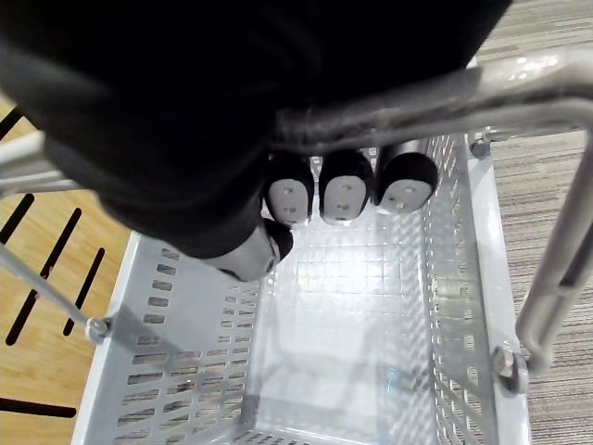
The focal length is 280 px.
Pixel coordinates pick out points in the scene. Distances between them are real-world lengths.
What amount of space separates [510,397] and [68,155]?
17.4cm

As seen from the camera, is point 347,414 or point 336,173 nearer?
point 336,173

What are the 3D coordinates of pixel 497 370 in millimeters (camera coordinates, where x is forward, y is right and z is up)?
(122, 91, -60)

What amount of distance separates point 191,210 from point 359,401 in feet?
1.08

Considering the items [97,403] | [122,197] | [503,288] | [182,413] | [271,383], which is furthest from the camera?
[271,383]

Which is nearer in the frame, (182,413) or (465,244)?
(465,244)

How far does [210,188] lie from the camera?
6.0cm

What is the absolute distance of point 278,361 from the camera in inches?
13.65

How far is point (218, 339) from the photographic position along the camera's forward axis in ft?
0.98

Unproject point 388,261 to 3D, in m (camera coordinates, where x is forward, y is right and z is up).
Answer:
(0.353, 0.125, -0.036)

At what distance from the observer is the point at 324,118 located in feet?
0.21

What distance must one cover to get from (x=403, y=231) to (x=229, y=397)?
28.7 centimetres

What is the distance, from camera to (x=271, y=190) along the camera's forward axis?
87 millimetres

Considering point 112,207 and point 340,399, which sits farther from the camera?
point 340,399

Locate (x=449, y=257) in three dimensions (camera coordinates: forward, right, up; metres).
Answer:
(0.208, 0.119, -0.018)

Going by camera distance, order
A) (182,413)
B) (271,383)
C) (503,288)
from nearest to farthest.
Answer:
1. (503,288)
2. (182,413)
3. (271,383)

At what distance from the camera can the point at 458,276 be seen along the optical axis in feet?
0.60

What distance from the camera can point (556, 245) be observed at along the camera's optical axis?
0.07 m

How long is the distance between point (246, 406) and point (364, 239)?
254 mm

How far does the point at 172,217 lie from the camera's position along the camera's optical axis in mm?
65

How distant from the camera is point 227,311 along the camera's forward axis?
0.31 meters

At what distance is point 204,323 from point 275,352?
115 millimetres
